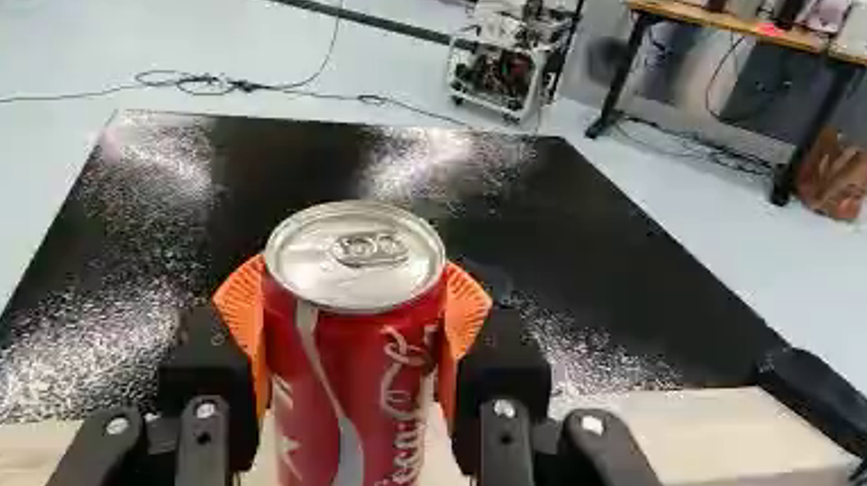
Does the silver lid at (346,255) surpass 10 centimeters in width? no
Checking: how far is the silver lid at (346,255) from my camera right now? Answer in a sentence. The camera sees the silver lid at (346,255) at a depth of 18.0 centimeters.
